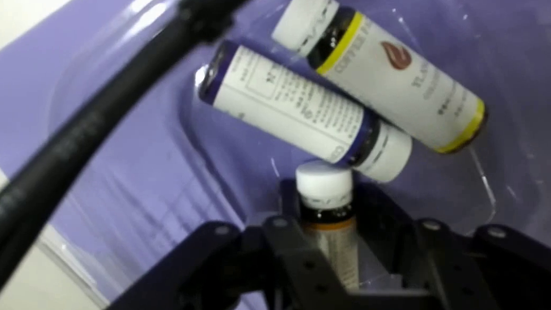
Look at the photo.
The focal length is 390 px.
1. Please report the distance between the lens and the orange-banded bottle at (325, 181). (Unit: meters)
0.145 meters from the camera.
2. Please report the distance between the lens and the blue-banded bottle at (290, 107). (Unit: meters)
0.136 meters from the camera.
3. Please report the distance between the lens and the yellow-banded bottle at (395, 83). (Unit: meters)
0.135 meters from the camera.
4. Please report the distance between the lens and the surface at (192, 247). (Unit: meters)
0.109 meters from the camera.
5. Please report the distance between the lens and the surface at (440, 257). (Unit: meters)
0.102 meters from the camera.
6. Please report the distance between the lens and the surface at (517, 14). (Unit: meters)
0.148 meters from the camera.
